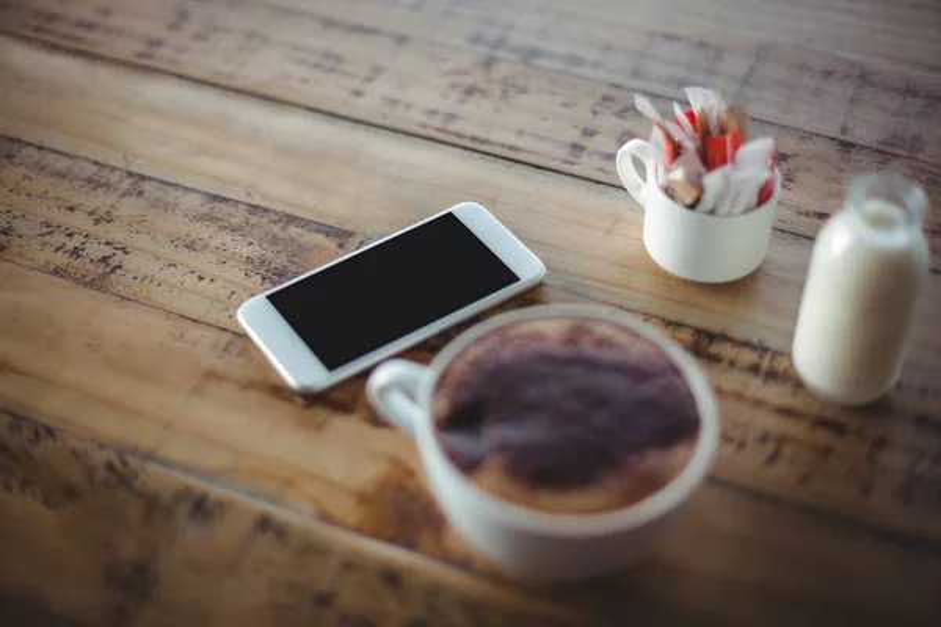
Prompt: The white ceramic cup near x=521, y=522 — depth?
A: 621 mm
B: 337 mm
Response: A

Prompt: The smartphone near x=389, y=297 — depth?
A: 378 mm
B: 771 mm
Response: B

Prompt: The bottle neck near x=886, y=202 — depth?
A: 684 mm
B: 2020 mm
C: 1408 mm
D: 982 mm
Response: A

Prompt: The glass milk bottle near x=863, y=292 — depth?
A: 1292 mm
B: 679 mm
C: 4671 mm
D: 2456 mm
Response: B

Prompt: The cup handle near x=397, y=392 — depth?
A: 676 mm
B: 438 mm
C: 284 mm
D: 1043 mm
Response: A

